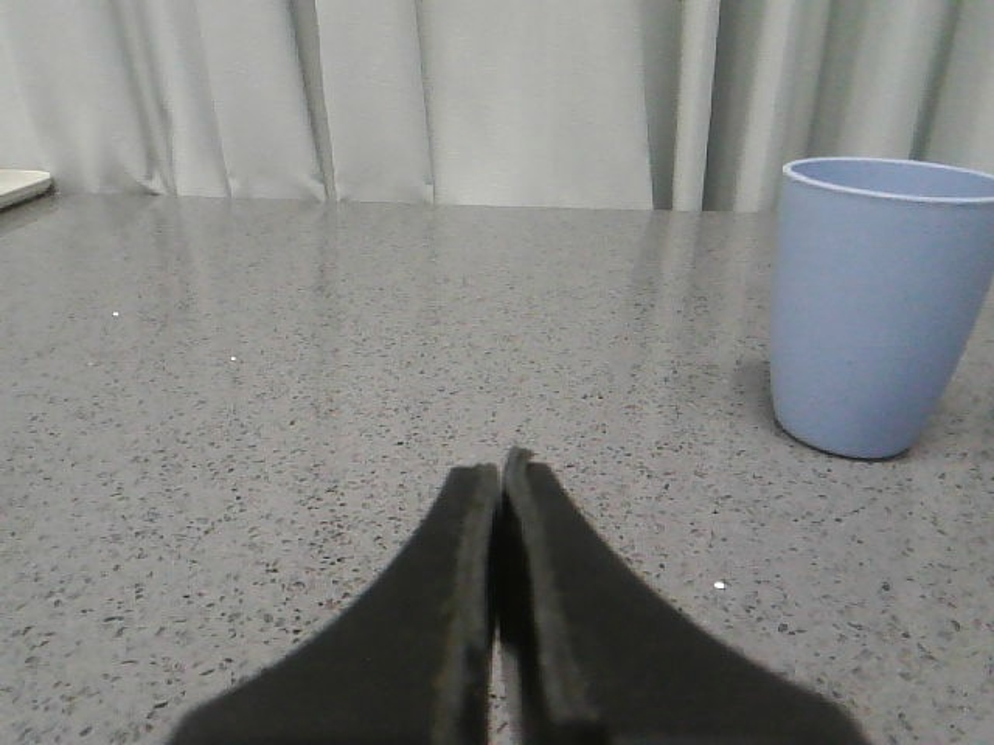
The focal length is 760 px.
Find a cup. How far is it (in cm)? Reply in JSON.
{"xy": [886, 241], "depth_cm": 25.3}
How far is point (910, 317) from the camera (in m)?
0.264
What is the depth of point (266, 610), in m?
0.217
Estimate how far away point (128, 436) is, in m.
0.304
